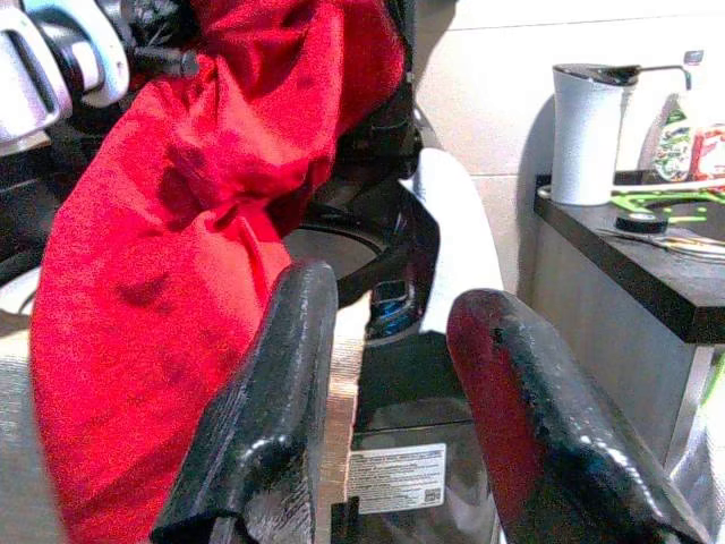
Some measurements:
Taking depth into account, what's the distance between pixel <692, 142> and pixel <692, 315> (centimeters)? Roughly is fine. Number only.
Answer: 51
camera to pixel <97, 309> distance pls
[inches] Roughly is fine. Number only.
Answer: 9
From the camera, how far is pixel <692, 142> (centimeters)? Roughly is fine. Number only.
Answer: 79
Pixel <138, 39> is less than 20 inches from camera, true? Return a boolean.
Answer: True
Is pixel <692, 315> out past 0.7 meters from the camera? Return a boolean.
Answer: False
